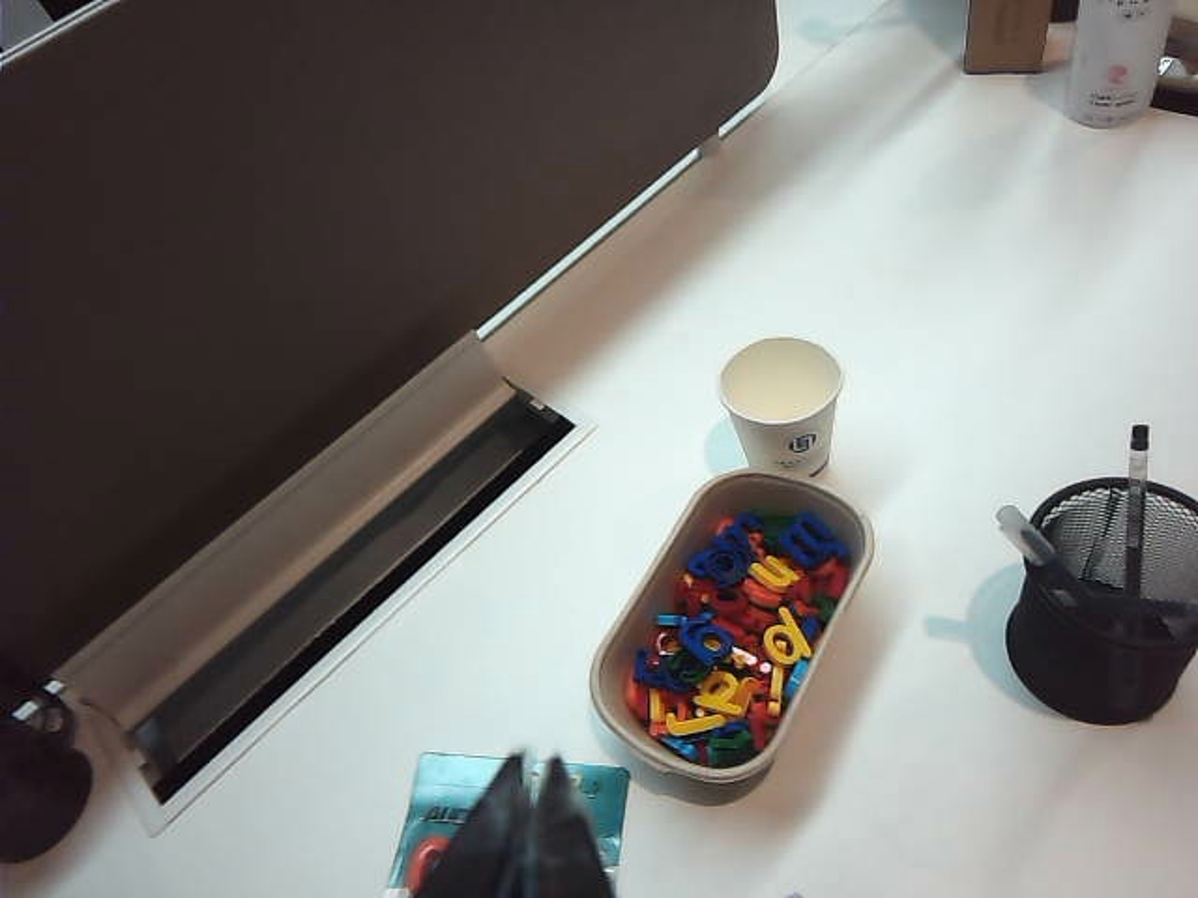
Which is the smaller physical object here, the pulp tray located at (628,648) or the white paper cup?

white paper cup

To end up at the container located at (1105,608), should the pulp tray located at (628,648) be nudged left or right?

right

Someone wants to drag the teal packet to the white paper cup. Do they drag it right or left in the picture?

right

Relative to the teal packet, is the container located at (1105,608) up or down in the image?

up

